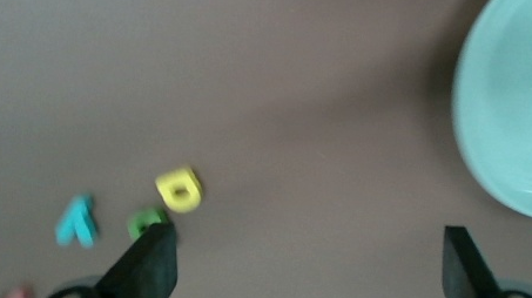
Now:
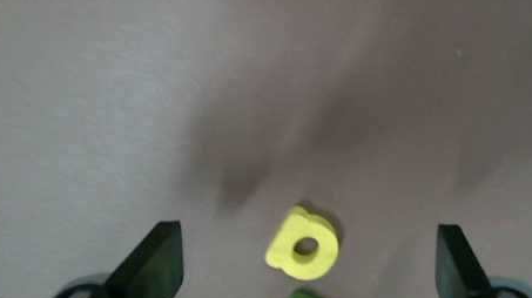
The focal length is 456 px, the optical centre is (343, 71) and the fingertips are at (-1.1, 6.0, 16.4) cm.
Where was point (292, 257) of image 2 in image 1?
[172, 195]
